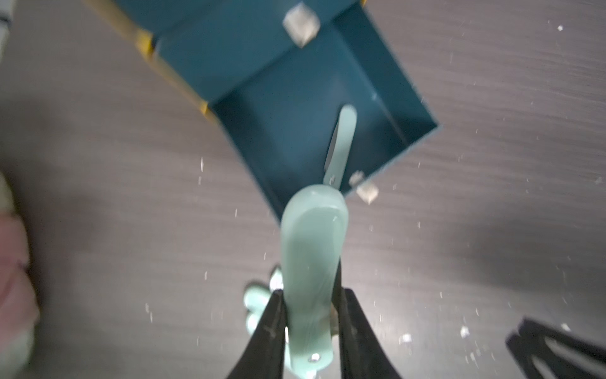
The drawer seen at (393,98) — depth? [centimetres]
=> The depth is 24.7 cm.
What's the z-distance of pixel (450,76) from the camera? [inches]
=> Somewhere near 11.3 in.
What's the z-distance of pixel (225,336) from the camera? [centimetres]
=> 23.6 cm from the camera.
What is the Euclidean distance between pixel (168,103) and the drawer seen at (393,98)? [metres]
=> It comes to 0.266 m.
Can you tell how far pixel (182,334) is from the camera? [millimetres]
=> It's about 233 mm away.
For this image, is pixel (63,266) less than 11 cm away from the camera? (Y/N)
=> N
